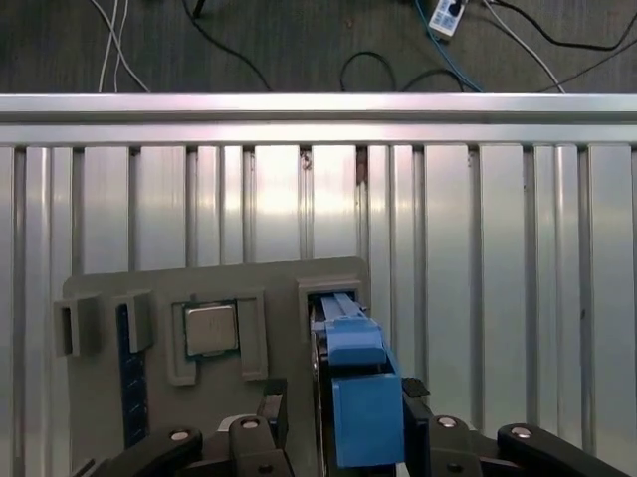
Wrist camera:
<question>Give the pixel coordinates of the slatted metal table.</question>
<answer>(479, 247)</answer>
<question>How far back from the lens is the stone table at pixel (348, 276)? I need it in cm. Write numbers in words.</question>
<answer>stone table not found</answer>
